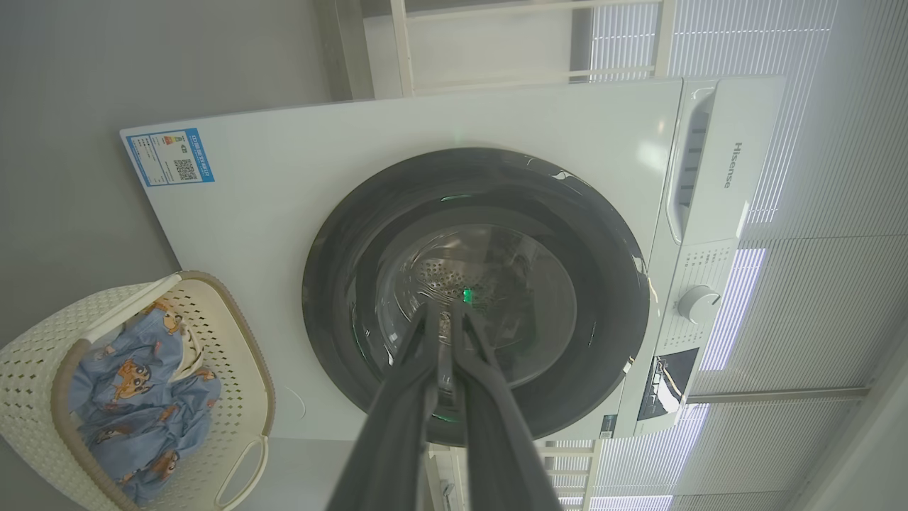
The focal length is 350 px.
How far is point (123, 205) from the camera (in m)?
0.466
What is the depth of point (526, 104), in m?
0.400
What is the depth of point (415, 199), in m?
0.430
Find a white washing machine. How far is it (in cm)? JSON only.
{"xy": [284, 212], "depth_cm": 47.2}
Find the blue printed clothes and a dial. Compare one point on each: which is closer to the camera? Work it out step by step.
Blue printed clothes: at (142, 404), depth ≈ 40.6 cm
Dial: at (698, 304), depth ≈ 49.7 cm
Depths: 40.6 < 49.7
Closer to the camera: blue printed clothes
